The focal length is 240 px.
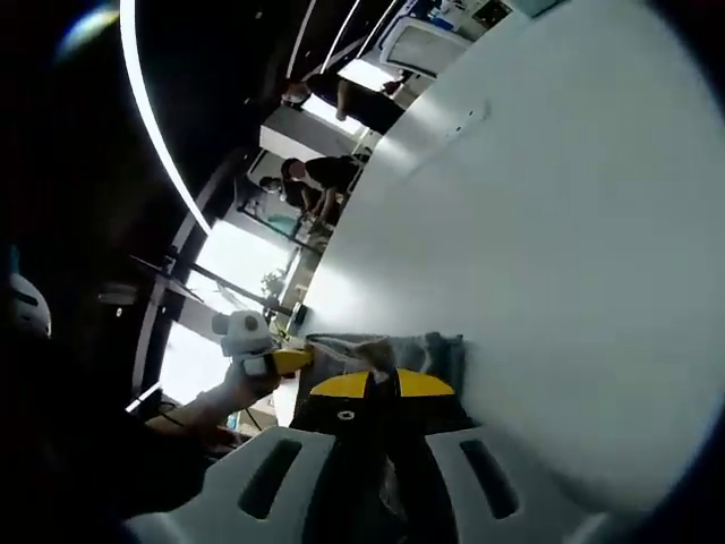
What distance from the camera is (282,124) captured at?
12.344 ft

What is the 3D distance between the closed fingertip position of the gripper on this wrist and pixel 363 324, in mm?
184

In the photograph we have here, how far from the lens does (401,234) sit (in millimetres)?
332

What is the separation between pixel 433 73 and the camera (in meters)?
0.923

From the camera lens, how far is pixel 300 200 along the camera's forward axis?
252.2 cm

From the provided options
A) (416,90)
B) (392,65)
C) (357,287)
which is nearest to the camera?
(357,287)

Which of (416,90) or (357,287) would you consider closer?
(357,287)

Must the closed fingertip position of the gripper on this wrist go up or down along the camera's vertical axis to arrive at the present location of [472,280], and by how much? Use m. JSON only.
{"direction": "up", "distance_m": 0.043}

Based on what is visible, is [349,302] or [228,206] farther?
[228,206]

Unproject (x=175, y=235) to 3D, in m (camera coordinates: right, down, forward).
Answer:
(-3.193, -0.453, 2.822)

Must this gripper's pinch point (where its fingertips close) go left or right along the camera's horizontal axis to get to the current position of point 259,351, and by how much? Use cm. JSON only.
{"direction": "left", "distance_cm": 17.8}

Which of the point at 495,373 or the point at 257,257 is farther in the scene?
the point at 257,257

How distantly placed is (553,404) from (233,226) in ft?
16.618

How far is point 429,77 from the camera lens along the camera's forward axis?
3.218ft

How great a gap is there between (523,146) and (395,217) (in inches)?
9.44

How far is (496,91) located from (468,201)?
20.6 centimetres

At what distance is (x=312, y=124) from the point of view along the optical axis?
399.1 centimetres

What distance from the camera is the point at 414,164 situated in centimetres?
42.4

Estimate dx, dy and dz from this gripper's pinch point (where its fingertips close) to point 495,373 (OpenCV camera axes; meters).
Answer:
(0.058, 0.008, -0.013)

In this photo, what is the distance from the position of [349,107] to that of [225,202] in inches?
154.06

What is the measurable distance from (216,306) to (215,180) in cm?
232.9

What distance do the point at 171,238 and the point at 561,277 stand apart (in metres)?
4.293

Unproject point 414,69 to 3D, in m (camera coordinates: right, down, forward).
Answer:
(0.201, -1.005, 0.933)

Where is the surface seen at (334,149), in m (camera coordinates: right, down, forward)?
(-0.754, -2.136, 4.081)

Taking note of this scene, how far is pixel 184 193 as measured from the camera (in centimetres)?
228.1

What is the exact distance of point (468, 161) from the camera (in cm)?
24.6

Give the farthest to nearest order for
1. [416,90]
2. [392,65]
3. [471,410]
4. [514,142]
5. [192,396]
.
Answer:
[192,396]
[416,90]
[392,65]
[514,142]
[471,410]
